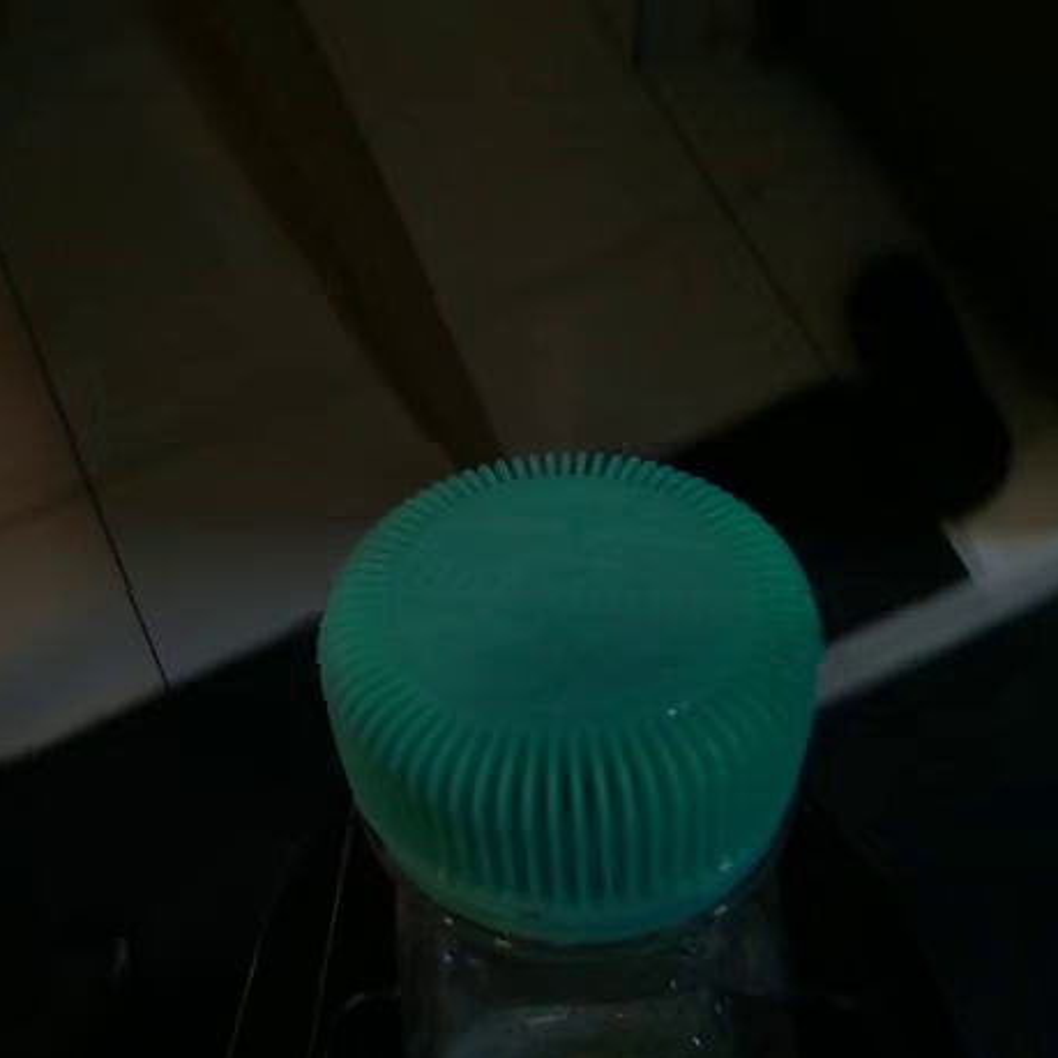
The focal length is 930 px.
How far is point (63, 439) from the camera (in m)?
0.71
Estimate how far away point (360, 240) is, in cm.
33.9
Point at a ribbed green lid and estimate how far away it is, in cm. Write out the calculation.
Location: (575, 644)
Edge pixels: (326, 698), (814, 698)
Size in pixels = 814 - 326 = 488 px
True size ≈ 3.5 cm
Distance from the camera = focal length × true size / size in pixels = 930 × 3.5 / 488 = 6.7 cm
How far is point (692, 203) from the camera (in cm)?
73.2
